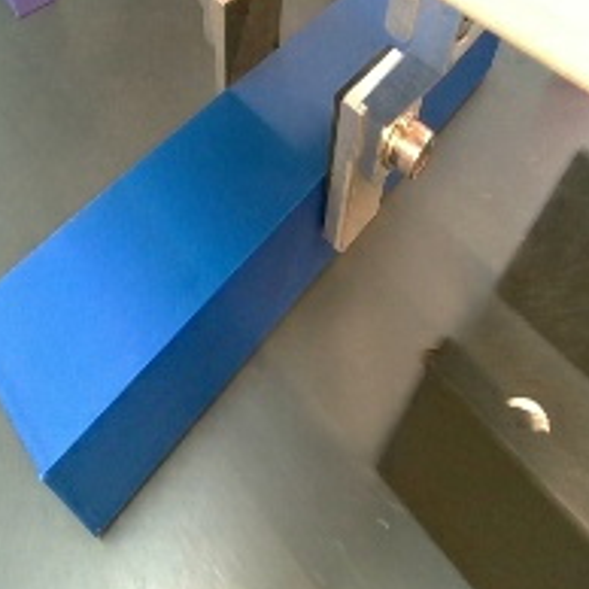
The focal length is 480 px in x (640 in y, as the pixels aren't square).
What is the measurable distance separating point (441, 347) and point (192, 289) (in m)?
0.061

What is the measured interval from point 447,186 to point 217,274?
0.325 feet

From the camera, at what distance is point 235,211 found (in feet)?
0.438

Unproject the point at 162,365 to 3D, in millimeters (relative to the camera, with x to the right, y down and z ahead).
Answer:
(-33, 13, 117)

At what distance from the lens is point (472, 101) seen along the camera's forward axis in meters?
0.202

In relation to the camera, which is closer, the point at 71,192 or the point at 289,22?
the point at 71,192

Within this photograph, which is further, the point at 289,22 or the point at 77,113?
the point at 289,22

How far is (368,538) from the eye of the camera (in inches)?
4.94

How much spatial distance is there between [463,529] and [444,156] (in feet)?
0.364

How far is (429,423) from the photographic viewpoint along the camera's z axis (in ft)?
0.334

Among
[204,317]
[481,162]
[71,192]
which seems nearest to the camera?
[204,317]

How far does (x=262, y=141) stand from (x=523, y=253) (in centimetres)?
8.3

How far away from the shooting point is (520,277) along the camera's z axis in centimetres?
14.8

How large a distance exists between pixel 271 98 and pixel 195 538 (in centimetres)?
10.3

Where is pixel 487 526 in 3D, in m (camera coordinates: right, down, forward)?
(0.040, 0.036, 0.104)

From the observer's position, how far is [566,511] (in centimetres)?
8.4

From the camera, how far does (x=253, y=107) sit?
0.501 ft

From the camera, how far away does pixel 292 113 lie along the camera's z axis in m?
0.153

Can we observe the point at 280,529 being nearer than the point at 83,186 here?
Yes

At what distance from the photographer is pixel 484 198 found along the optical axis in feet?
0.585

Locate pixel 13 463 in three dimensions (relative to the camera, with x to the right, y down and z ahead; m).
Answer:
(-0.076, 0.035, 0.126)

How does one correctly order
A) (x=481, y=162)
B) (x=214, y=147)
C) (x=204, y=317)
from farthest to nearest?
1. (x=481, y=162)
2. (x=214, y=147)
3. (x=204, y=317)

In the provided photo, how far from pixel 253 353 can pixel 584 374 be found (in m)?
0.096
